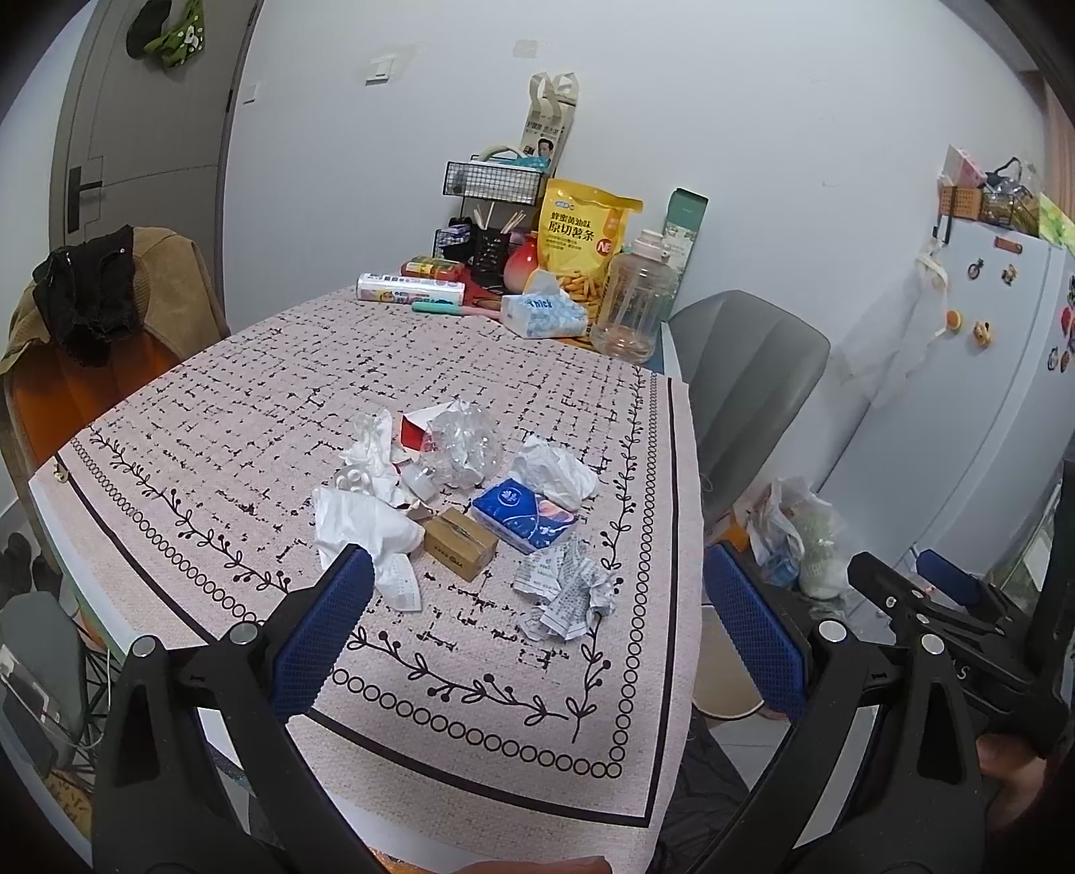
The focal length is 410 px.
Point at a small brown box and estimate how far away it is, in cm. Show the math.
Position in the image: (461, 543)
Edge pixels: (426, 519), (488, 563)
Apparent size = √((488 − 426)² + (563 − 519)²) = 76 px
Actual size ≈ 5.4 cm
Distance = focal length × actual size / apparent size = 410 × 5.4 / 76 = 29.1 cm
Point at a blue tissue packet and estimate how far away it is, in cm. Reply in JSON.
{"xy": [525, 515], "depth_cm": 31.8}
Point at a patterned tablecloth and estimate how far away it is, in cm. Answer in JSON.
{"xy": [222, 438], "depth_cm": 32.5}
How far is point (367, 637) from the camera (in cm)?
22.4
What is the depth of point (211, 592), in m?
0.20
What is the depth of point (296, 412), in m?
0.39
